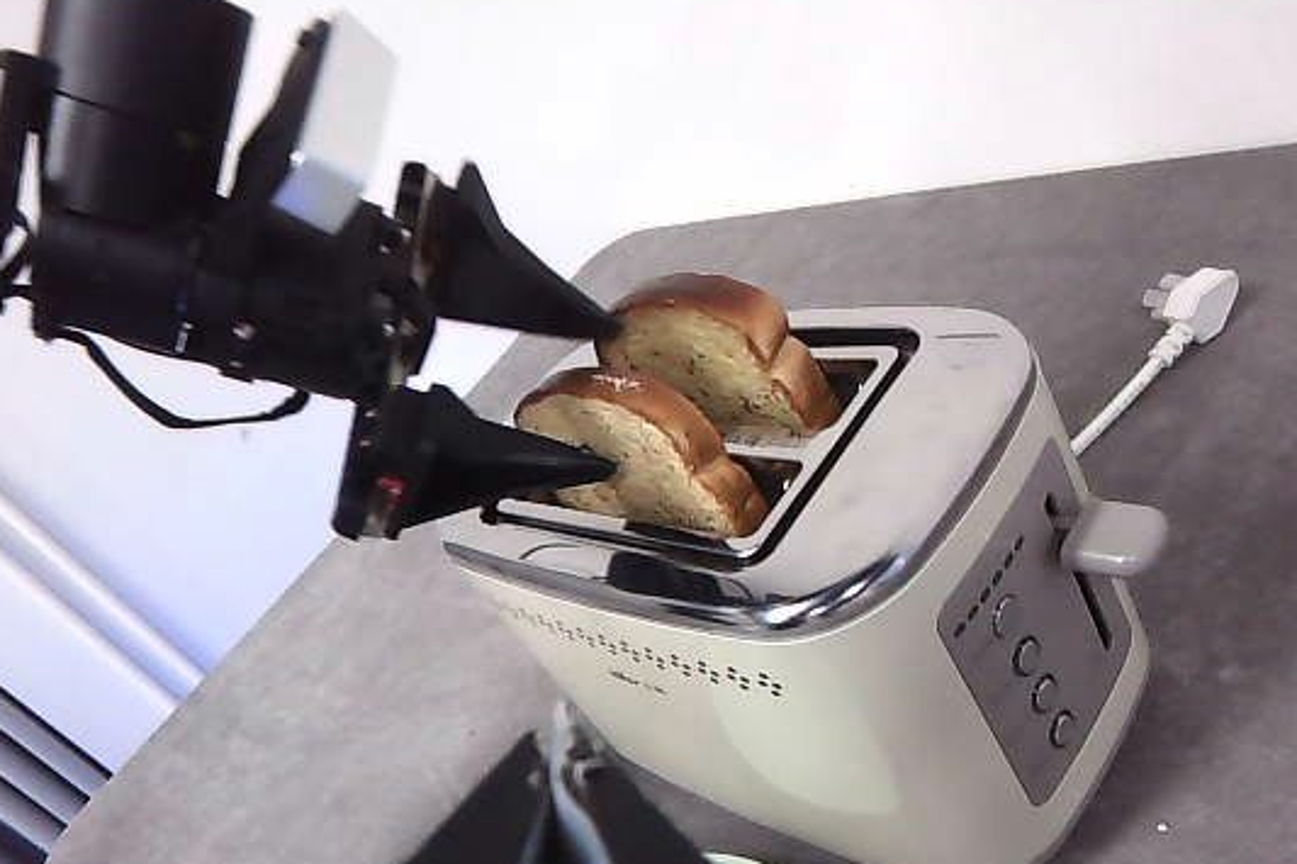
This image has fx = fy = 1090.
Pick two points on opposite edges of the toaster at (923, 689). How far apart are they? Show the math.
Actual size ≈ 19.6 cm
Edges: (731, 439), (1050, 853)
Size in pixels = √((1050 − 731)² + (853 − 439)²) = 523 px
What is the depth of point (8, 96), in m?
0.321
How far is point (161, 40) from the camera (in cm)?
31.5
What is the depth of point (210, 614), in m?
1.550
